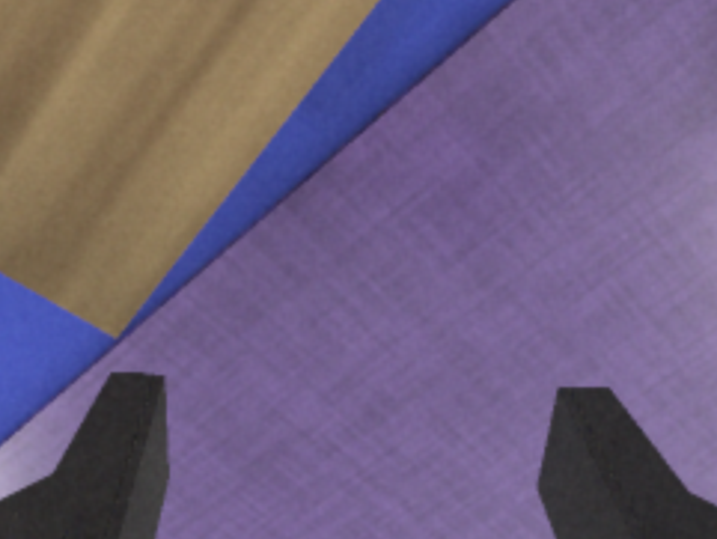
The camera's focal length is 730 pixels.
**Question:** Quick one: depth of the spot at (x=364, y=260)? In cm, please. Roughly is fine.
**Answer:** 13

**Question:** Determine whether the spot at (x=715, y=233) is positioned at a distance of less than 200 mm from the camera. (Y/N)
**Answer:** Y

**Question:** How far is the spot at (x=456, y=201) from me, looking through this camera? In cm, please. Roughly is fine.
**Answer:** 12

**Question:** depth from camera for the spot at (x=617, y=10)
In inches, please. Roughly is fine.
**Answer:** 4

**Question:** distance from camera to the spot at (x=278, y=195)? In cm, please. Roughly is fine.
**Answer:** 12

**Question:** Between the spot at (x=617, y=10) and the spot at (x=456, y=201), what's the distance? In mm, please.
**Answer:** 39

